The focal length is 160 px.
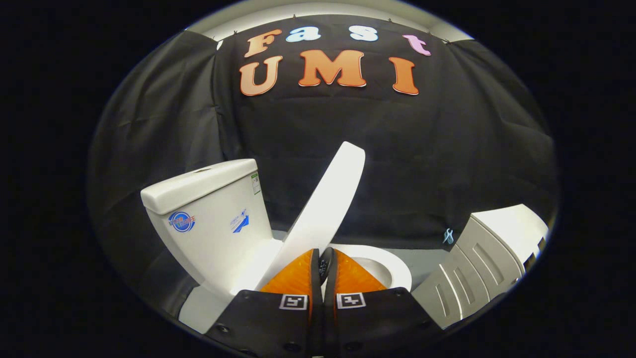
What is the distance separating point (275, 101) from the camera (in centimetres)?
96.7

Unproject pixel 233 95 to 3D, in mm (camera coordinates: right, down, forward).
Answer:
(-757, -841, 1009)

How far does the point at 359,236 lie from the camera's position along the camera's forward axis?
4.184 ft

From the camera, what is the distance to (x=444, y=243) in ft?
3.37

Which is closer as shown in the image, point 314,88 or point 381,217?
point 314,88

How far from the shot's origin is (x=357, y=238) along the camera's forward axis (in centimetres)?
128.3

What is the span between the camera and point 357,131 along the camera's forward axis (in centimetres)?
94.9

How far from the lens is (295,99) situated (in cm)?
93.6

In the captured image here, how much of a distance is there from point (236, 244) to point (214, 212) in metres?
0.15

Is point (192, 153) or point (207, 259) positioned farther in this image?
point (192, 153)

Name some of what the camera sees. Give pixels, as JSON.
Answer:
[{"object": "toilet lid", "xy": [325, 199]}, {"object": "white seat ring", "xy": [392, 268]}]

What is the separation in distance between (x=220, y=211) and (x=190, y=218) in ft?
0.37

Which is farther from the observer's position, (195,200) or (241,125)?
(241,125)

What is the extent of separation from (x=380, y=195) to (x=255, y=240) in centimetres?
88.4

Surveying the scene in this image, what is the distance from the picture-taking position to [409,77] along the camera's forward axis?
2.338ft

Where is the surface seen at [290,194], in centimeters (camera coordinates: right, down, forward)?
(-24.7, 11.1, 123.3)

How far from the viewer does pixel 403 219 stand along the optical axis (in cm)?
112.5

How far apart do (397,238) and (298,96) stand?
150.7cm
